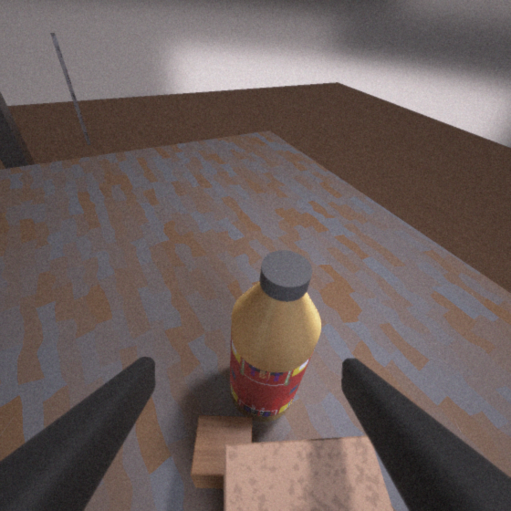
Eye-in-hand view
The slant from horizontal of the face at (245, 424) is 0°.
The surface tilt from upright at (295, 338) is 29°.
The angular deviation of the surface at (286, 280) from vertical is 90°.
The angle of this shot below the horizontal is 43°.
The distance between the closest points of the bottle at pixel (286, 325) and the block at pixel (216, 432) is 1.3 centimetres.
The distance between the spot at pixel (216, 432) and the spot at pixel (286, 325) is 10.2 centimetres.
